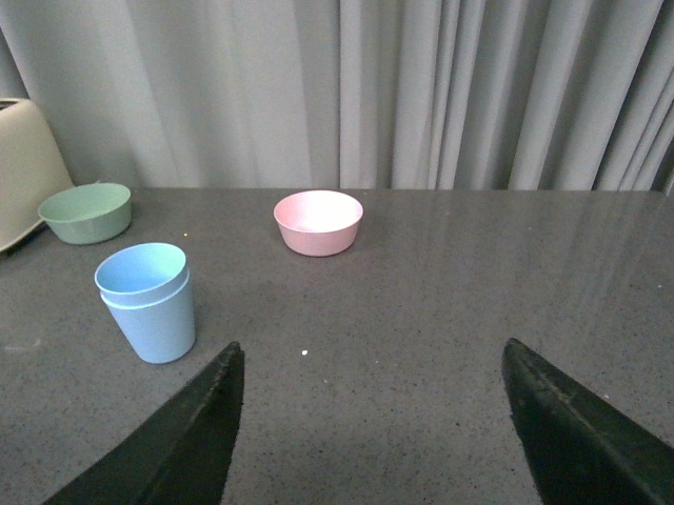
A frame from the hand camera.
Operator: In this image, how far are the gripper's fingertips from the cup?
(1) 188 millimetres (2) 580 millimetres (3) 330 millimetres
Robot: 3
